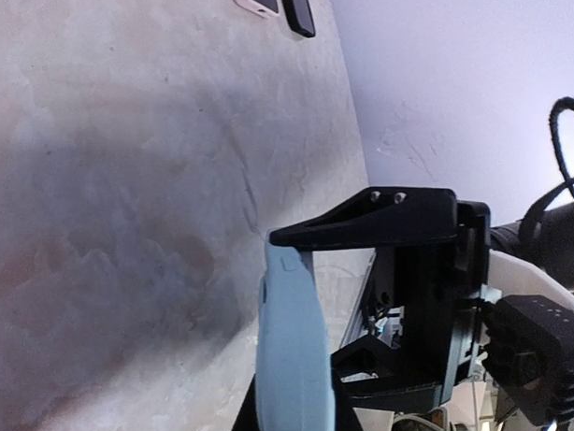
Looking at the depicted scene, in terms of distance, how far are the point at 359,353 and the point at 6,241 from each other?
0.180m

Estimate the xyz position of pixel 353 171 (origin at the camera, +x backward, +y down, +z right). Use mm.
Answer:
(-553, -75, 114)

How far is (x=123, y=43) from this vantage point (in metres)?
0.126

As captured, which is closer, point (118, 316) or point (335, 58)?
point (118, 316)

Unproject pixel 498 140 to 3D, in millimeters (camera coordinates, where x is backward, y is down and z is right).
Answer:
(-614, -167, 466)

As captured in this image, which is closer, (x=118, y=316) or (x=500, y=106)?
(x=118, y=316)

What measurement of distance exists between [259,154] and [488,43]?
2.111ft

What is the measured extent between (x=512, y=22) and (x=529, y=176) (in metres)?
0.349

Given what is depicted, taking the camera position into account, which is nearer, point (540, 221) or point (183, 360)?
point (183, 360)

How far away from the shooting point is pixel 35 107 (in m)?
0.088

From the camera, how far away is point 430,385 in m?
0.139

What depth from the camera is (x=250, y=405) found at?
7.4 cm

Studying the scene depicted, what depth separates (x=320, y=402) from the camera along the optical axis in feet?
0.221

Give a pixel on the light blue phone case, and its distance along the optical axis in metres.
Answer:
(293, 350), 0.078 metres

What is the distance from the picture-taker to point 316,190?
13.88 inches

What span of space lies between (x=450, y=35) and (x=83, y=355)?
2.565 feet

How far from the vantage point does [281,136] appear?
0.931ft

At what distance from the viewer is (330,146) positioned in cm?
43.0
